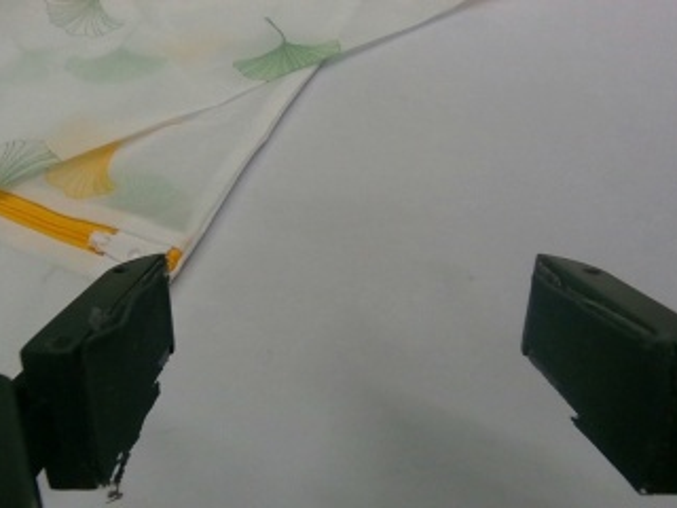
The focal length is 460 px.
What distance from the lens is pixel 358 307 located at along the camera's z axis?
0.155 meters

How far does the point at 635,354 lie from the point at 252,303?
11.1 cm

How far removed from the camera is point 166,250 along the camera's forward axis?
0.161m

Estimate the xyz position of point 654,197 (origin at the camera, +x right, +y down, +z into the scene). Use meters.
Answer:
(0.124, -0.022, 0.189)

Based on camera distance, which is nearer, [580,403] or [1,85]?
[580,403]

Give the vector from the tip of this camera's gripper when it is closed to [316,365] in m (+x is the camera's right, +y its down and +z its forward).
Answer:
(-0.008, 0.028, 0.029)

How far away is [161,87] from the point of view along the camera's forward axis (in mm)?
223

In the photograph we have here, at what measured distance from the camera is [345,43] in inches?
9.82

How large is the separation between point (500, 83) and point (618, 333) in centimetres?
19.0

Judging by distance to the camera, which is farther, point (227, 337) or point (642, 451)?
point (227, 337)

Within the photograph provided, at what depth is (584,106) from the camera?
22.2cm

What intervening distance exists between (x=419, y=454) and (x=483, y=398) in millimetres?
26

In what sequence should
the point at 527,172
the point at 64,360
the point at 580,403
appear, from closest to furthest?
the point at 64,360 < the point at 580,403 < the point at 527,172

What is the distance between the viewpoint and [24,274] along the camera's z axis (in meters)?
0.158

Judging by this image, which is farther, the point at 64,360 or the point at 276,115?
the point at 276,115

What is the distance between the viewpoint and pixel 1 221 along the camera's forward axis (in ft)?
0.558

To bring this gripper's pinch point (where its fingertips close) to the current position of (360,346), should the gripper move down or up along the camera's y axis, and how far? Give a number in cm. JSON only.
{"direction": "down", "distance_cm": 2.3}

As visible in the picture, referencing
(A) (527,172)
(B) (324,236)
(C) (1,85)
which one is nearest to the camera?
(B) (324,236)

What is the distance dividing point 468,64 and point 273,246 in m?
0.149

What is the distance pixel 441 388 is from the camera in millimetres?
140

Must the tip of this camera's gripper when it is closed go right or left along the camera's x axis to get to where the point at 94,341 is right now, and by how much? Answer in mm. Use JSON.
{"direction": "left", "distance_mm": 37}

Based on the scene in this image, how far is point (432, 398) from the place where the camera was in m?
0.138

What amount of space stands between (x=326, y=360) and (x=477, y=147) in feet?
0.389

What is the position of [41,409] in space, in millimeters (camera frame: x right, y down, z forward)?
(-42, 22, 62)

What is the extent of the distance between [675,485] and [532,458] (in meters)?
0.064

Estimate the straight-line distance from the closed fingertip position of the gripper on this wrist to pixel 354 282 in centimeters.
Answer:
4.8

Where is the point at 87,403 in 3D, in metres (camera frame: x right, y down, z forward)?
(-0.035, 0.021, 0.062)
